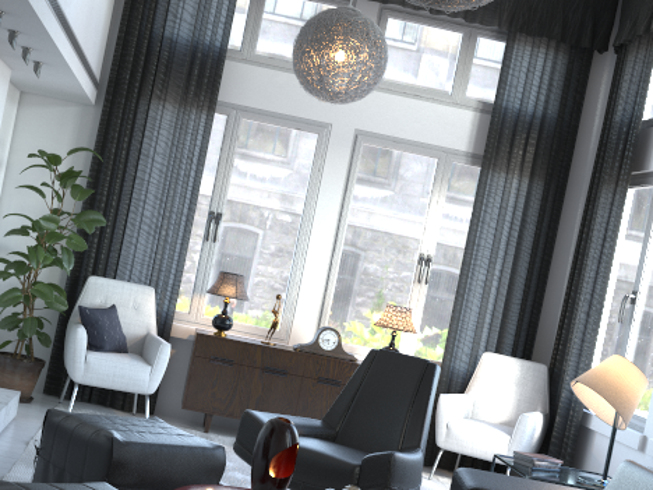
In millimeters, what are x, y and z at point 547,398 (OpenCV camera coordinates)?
(1393, 971, 7874)

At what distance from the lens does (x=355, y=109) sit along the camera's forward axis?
818cm

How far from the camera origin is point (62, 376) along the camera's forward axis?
7.86m

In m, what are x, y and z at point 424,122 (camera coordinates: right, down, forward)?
(0.65, -0.81, 8.23)

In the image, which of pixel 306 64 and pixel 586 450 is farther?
pixel 586 450

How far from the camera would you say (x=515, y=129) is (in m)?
8.17

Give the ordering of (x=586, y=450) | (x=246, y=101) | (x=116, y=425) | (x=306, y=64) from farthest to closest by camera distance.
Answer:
(x=246, y=101), (x=586, y=450), (x=306, y=64), (x=116, y=425)

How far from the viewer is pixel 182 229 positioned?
26.1 feet

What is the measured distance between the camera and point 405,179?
824 cm

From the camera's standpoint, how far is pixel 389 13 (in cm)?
819

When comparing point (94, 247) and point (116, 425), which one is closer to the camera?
point (116, 425)

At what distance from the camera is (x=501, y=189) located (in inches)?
322

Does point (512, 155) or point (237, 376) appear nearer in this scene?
point (237, 376)

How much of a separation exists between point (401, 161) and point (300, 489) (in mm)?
3325

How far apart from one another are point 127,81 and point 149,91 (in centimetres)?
15

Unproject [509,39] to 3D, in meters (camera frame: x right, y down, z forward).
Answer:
(1.19, -1.33, 8.16)

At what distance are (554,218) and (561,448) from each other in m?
1.55

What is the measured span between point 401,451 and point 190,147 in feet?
9.84

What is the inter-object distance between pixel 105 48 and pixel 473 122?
2.46 metres

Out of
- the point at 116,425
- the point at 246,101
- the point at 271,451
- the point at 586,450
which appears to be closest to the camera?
the point at 271,451

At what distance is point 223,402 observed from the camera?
7588 millimetres

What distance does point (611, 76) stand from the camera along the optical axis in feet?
27.5

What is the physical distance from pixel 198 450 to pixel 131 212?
3.27 meters
